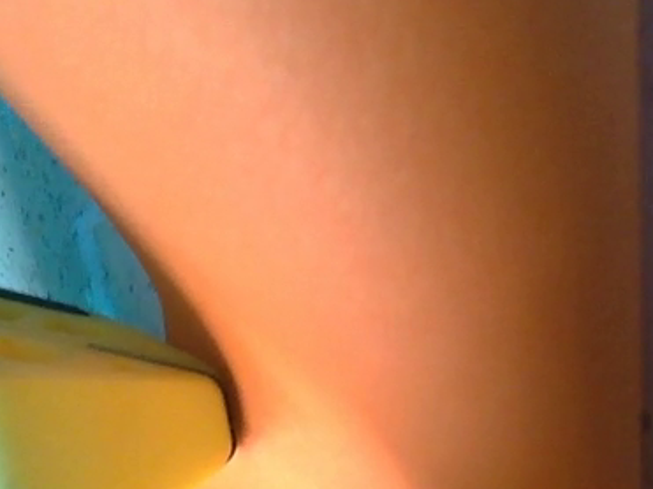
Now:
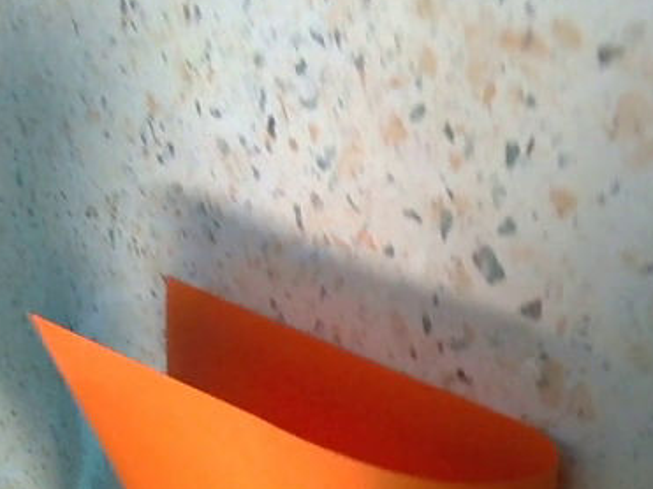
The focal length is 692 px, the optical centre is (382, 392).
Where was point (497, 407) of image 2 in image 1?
moved
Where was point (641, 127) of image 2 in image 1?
out of view
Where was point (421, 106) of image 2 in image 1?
out of view
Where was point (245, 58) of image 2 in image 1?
out of view
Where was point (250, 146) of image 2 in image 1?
out of view
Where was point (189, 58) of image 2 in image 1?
out of view
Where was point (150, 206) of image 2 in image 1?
out of view
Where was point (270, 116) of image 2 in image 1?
out of view
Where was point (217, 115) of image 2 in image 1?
out of view
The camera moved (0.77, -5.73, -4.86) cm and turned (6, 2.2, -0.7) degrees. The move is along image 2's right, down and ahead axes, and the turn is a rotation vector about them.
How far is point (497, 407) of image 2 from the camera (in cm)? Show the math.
In image 1: it moved, so can't triangulate
Estimated depth ≈ 8.6 cm
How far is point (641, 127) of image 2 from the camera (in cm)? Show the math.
In image 1: out of view, so can't triangulate
Estimated depth ≈ 6.5 cm
